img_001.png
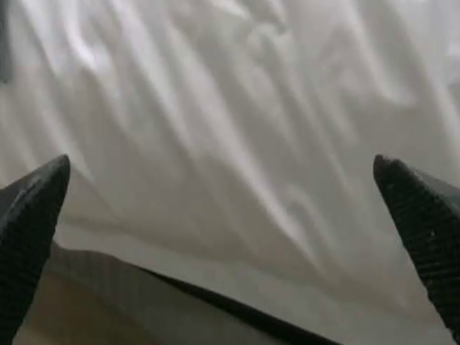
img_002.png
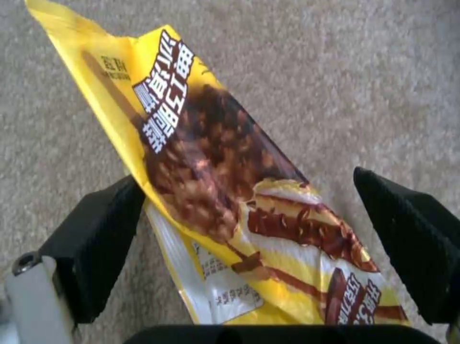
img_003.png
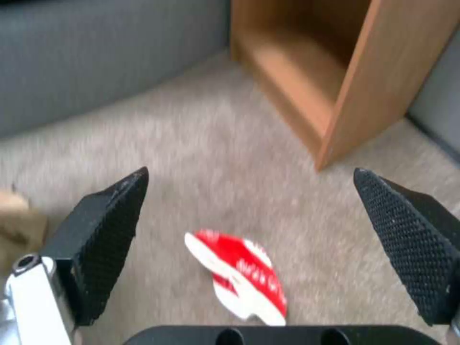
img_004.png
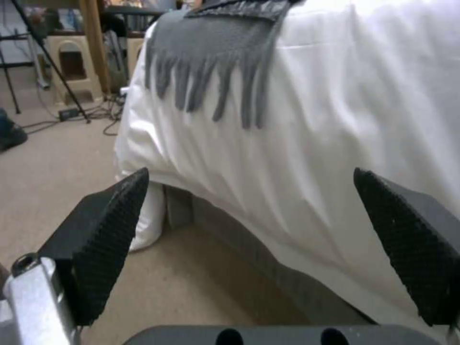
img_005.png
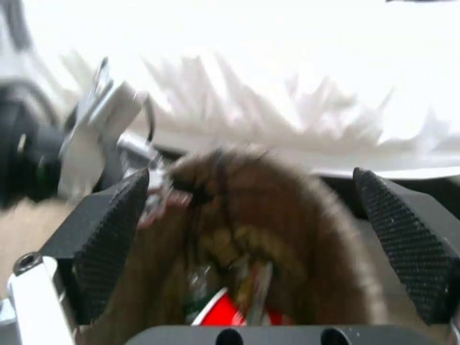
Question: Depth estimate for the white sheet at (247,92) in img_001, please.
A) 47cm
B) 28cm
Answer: B

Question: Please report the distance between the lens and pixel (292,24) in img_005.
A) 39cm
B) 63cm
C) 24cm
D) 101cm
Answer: A

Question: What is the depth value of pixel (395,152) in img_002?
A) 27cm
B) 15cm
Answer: B

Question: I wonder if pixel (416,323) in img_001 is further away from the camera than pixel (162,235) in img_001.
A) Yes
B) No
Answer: B

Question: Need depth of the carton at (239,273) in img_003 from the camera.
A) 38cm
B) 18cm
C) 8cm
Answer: A

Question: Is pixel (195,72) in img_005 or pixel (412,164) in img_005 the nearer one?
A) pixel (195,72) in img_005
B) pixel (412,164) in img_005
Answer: B

